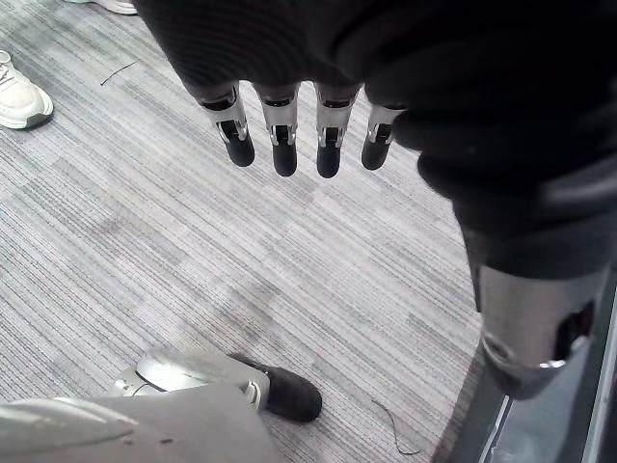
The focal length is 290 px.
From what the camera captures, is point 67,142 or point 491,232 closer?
point 491,232

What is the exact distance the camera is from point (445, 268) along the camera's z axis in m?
0.620

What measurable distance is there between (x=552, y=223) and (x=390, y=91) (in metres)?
0.043

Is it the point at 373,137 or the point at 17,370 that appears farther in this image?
the point at 17,370

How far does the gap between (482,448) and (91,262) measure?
698mm

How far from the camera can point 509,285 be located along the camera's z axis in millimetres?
71

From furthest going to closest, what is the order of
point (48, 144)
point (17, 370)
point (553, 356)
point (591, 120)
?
1. point (48, 144)
2. point (17, 370)
3. point (553, 356)
4. point (591, 120)

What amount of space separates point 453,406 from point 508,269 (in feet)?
1.890

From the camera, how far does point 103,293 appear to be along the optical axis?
518 mm

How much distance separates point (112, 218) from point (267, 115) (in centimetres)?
56.2

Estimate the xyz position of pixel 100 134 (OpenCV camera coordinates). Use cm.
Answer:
(-46.6, -22.7, 62.9)

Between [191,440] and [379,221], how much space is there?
53.6 cm

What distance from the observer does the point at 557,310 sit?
0.224 ft

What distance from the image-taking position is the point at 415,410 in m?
0.515

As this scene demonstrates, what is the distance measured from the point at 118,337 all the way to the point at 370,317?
450 millimetres

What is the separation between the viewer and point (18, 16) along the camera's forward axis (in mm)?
719

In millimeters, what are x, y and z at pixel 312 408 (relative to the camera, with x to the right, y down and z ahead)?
(-7, 277, 480)

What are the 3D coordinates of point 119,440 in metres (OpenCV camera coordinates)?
(-0.089, 0.090, 0.131)

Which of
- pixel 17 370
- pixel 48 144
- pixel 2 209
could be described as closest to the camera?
pixel 17 370

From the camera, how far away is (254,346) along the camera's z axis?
0.523 meters

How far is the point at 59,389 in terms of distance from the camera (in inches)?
18.15

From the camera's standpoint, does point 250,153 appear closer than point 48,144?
Yes

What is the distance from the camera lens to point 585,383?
442 mm
